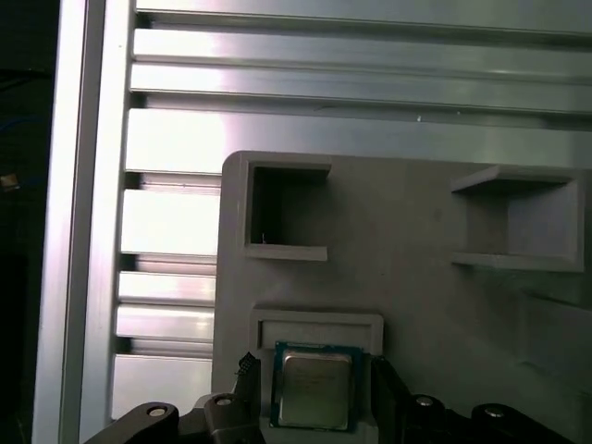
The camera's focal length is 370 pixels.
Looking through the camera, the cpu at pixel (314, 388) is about 15.5 centimeters away.
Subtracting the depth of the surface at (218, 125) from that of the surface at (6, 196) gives 85.6 centimeters.
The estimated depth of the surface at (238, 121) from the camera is 17.8 centimeters.
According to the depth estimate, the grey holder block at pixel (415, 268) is 17.0 centimeters from the camera.
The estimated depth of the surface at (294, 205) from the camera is 17.0 centimeters.
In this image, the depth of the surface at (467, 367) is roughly 16.9 centimeters.
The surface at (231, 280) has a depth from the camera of 16.9 centimeters.
